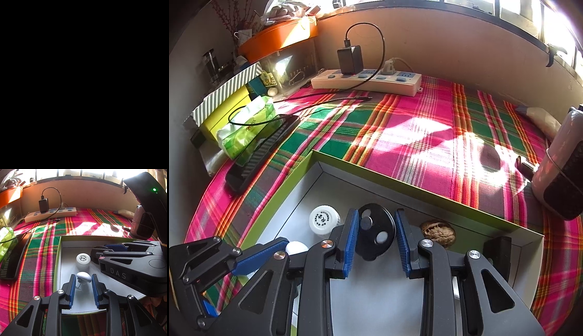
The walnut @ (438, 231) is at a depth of 101 mm.
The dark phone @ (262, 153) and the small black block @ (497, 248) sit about 304 mm from each other.
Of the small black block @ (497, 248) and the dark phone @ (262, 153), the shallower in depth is the small black block.
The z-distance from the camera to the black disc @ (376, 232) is 107 mm.
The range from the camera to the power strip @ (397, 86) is 259 mm.
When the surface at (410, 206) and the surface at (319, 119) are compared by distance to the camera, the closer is the surface at (410, 206).
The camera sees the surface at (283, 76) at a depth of 339 mm.
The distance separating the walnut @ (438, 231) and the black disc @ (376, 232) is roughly 44 mm.
